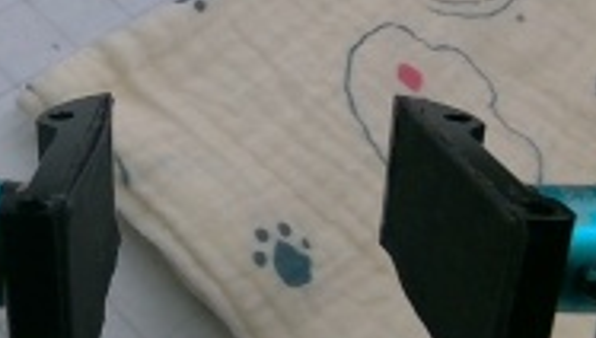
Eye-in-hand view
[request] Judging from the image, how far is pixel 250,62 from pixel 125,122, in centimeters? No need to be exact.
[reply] 4 centimeters
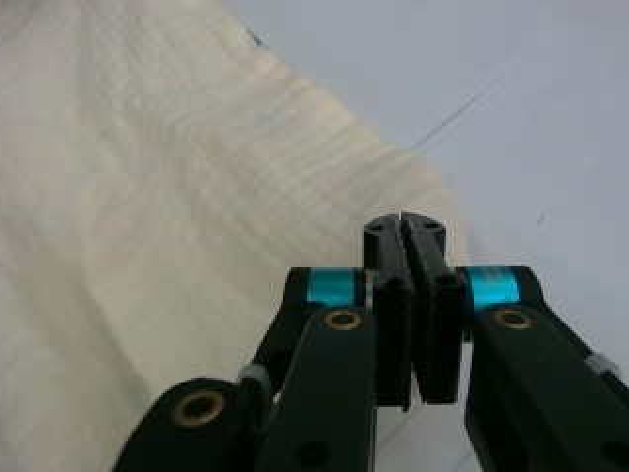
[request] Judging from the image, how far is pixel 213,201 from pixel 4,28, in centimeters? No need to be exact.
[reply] 22 centimeters
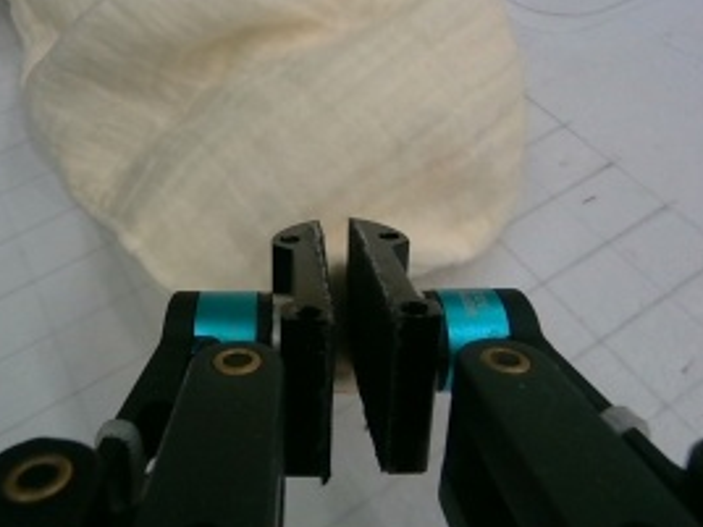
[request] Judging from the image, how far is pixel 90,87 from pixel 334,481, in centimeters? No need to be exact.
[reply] 13 centimeters
